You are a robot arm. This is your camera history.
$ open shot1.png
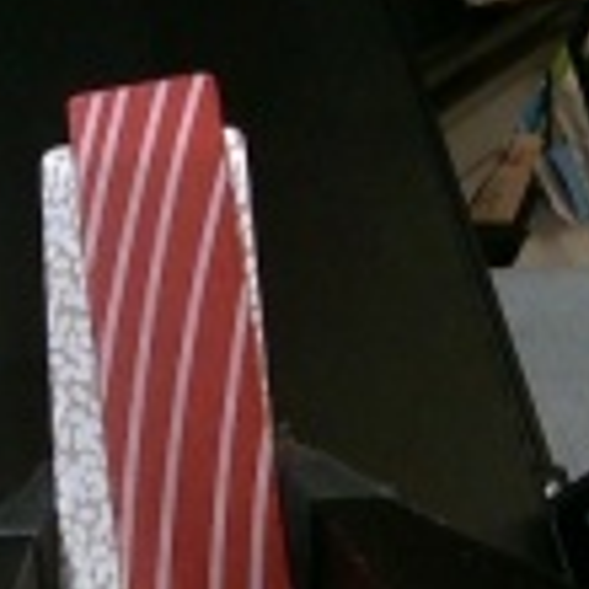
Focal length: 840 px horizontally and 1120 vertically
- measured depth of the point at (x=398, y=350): 41.9 centimetres
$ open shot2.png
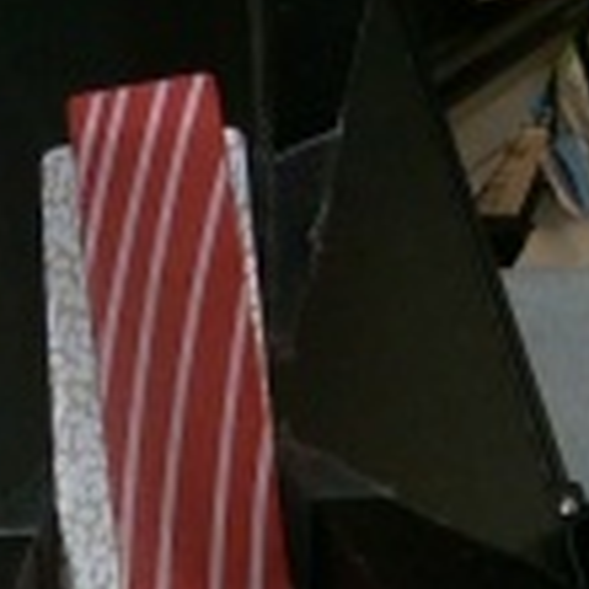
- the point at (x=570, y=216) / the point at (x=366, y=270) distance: 120.9 centimetres
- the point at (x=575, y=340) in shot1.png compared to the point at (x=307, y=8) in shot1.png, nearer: the point at (x=307, y=8) in shot1.png
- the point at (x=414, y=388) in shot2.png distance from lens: 40.4 centimetres
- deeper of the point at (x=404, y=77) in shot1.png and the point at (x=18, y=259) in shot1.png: the point at (x=404, y=77) in shot1.png
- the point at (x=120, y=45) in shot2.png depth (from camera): 43.2 centimetres
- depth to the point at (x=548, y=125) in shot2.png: 148.5 centimetres
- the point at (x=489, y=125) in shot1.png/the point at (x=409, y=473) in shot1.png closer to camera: the point at (x=409, y=473) in shot1.png
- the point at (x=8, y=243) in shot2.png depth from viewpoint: 36.0 centimetres
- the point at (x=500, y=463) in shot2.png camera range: 40.3 centimetres
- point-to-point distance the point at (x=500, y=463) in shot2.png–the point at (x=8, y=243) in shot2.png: 23.6 centimetres
